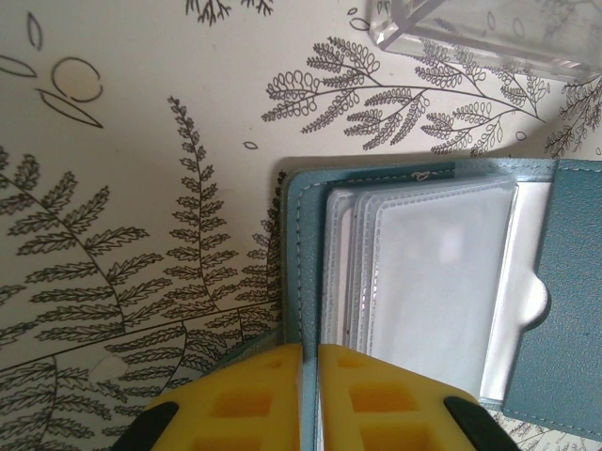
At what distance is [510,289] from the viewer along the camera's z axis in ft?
0.42

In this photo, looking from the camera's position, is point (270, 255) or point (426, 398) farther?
point (270, 255)

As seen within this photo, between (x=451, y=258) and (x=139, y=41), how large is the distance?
92 millimetres

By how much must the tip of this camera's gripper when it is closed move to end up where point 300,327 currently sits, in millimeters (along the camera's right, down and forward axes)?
(-3, -9, -1)

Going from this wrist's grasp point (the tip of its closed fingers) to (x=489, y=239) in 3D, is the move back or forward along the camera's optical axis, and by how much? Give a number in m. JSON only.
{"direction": "forward", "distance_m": 0.019}

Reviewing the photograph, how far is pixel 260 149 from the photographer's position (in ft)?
0.27

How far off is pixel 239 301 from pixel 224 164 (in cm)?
3.3

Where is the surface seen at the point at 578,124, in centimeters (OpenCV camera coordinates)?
(11.0, -4.1, 14.6)

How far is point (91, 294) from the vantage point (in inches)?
2.86

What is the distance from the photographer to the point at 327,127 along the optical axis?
8.9 cm

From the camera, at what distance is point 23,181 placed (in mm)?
63

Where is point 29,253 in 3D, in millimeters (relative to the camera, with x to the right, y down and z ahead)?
(-50, 5, 66)

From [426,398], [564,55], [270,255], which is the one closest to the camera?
[426,398]

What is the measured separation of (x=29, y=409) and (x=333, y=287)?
0.224ft

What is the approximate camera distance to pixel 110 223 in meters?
0.07

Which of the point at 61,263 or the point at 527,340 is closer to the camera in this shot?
the point at 61,263

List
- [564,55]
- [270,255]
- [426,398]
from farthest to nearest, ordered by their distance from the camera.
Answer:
[564,55] > [270,255] > [426,398]

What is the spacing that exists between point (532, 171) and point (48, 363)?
0.14 m

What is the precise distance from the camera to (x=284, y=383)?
6.9 centimetres

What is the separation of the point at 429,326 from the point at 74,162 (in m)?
0.10

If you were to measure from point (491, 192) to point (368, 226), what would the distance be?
46 mm

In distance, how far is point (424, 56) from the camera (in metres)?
0.10

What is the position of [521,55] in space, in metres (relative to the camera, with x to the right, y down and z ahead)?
(0.069, -0.054, 0.116)

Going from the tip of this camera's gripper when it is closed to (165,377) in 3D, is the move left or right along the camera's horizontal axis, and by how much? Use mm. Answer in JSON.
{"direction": "left", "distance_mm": 34}

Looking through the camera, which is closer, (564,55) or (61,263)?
(61,263)

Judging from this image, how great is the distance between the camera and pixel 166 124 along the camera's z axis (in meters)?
0.07

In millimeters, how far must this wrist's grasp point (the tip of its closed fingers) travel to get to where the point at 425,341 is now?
37
